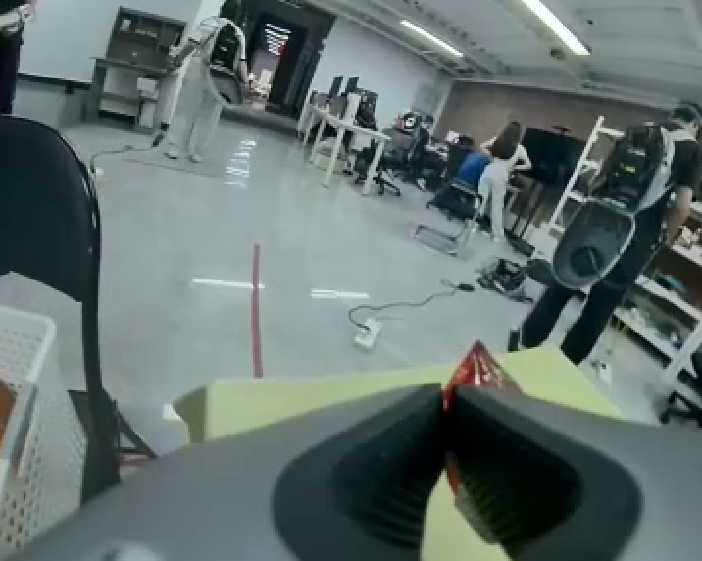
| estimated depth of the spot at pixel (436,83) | 465 centimeters. |
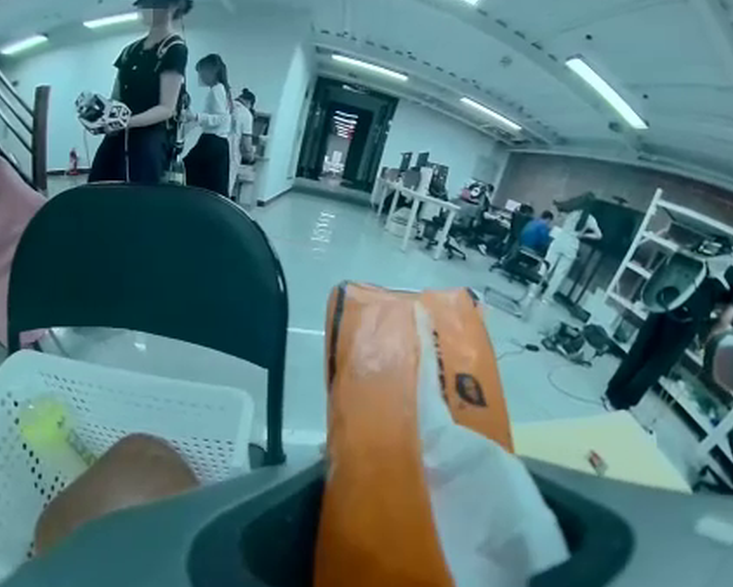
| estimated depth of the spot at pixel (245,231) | 31 centimeters. |
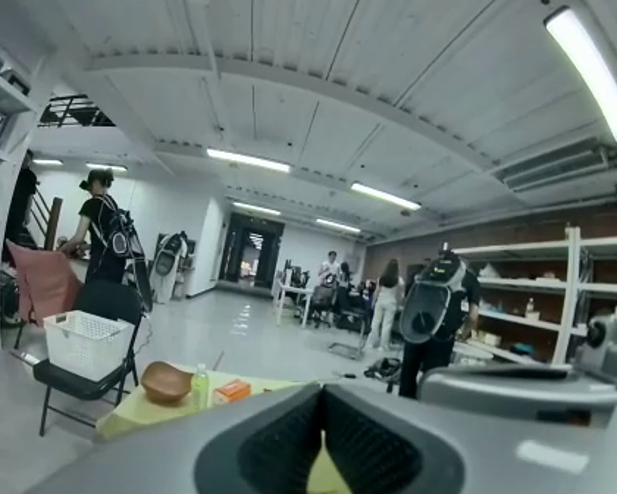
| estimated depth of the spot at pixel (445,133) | 212 centimeters. |
